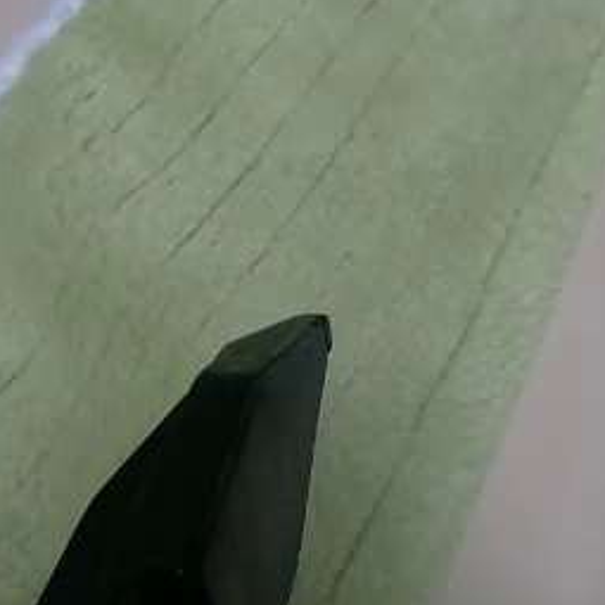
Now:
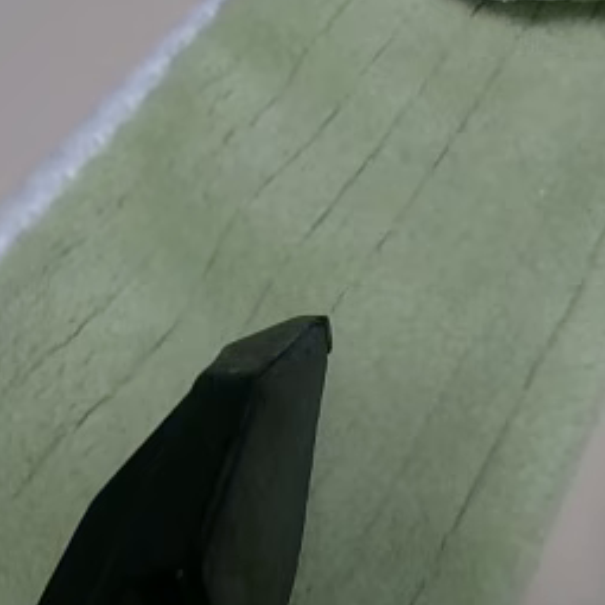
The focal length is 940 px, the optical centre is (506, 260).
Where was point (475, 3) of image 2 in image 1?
out of view
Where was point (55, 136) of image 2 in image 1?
out of view
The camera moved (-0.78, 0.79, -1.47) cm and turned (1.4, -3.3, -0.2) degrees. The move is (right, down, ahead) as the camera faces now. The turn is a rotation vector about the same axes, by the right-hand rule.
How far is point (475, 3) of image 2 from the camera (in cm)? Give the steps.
Match in image 1: out of view, so can't triangulate
Depth ≈ 17.6 cm
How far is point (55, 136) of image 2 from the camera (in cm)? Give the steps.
Match in image 1: out of view, so can't triangulate
Depth ≈ 18.5 cm
